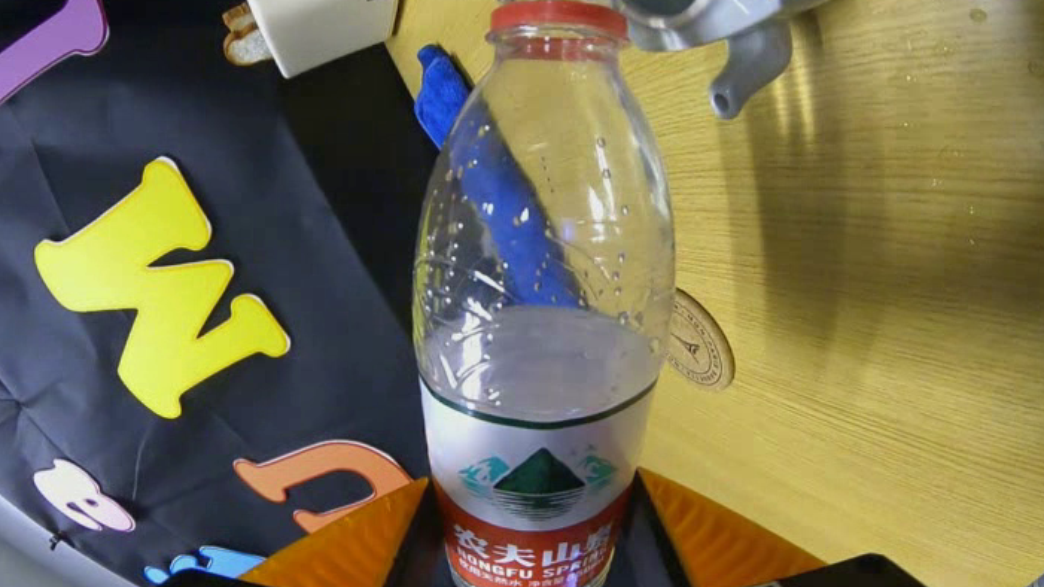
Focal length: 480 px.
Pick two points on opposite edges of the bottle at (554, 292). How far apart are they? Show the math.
Real span ≈ 5.7 cm
Endpoints: (414, 292), (673, 292)
Span in pixels = 673 - 414 = 259 px
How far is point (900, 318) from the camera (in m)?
0.162
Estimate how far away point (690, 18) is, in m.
0.107
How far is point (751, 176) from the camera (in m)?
0.202
